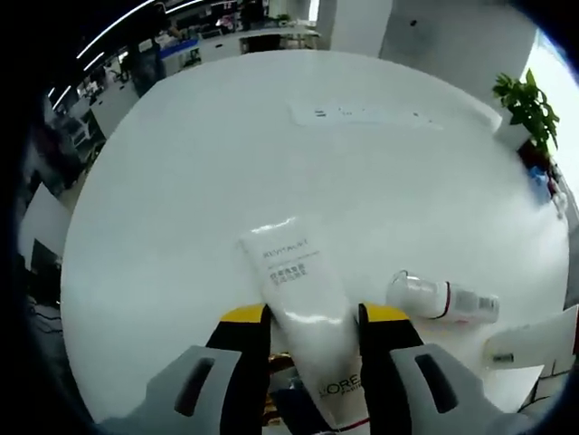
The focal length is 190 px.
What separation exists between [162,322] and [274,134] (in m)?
0.227

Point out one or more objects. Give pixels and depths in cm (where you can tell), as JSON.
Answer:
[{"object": "round white desk", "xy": [181, 199], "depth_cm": 16.0}, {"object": "small clear pump bottle", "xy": [443, 299]}, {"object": "white squeeze tube", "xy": [298, 299], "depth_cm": 10.8}]

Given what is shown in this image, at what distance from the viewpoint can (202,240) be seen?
0.142 metres

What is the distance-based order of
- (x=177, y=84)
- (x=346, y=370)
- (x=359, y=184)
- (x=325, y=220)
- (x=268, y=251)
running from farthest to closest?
(x=177, y=84)
(x=359, y=184)
(x=325, y=220)
(x=268, y=251)
(x=346, y=370)

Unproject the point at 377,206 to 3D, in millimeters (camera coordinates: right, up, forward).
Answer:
(65, 16, 171)

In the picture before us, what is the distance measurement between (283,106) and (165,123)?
214 mm

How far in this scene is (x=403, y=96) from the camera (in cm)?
33.1

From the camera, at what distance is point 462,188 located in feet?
0.657

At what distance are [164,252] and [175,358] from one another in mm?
92

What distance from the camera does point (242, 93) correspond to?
272mm

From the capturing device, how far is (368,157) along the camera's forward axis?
203 millimetres

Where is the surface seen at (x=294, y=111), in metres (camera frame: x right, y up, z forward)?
(-0.020, 0.161, 0.242)

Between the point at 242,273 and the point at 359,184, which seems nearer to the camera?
the point at 242,273

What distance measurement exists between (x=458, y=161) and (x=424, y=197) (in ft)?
0.472

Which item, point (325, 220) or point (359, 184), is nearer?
point (325, 220)

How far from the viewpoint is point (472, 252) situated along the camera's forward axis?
6.07 inches

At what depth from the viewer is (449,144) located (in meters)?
0.252

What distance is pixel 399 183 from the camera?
0.616 feet
